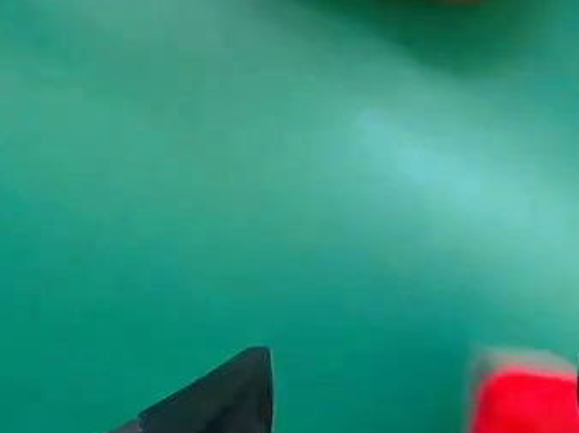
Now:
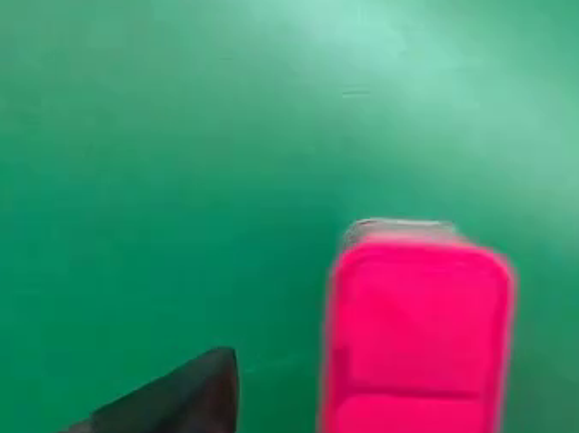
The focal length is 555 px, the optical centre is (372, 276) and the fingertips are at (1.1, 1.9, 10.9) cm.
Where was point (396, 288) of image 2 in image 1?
[533, 412]
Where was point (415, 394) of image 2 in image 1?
out of view
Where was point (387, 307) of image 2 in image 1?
[524, 429]
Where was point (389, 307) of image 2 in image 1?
[526, 429]
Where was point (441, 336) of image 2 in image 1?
out of view
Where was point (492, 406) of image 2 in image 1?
out of view
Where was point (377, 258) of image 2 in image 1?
[516, 384]
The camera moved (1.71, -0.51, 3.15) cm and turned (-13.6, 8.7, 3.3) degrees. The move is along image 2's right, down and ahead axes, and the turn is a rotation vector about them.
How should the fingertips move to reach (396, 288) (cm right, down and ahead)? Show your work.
In image 1: (533, 412)
Lens distortion: small
Without the rotation = (533, 412) rotated by (13.6, -8.7, -3.3) degrees = (445, 269)
Shift in x = 445 − 396 = 49 px
Pixels from centre = 445 − 372 = 73 px
Depth = (focal length × move right − pixels from centre × move ahead) / shift = (555 × 1.71 − 73 × 3.15) / 49 = (949.05 − 229.95) / 49 = 719.1 / 49 = 14.7 cm
Right of the camera = (x − centre x) × depth / focal length = (396 − 372) × 14.7 / 555 = 0.6 cm
Down from the camera = (y − centre y) × depth / focal length = (288 − 276) × 14.7 / 555 = 0.3 cm
From the fingertips = (right, down, depth) − fingertips = (0.6, 0.3, 14.7) − (1.1, 1.9, 10.9) = (-0.5, -1.6, 3.8) cm
Between the fingers? no
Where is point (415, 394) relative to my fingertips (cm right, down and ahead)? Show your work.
In image 1: out of view, so can't triangulate
Estimated depth ≈ 15.2 cm
Right of the camera = (x − centre x) × depth / focal length = (415 − 372) × 15.2 / 555 = 1.2 cm
Down from the camera = (y − centre y) × depth / focal length = (394 − 276) × 15.2 / 555 = 3.2 cm
From the fingertips = (right, down, depth) − fingertips = (1.2, 3.2, 15.2) − (1.1, 1.9, 10.9) = (0.1, 1.3, 4.3) cm
Between the fingers? no
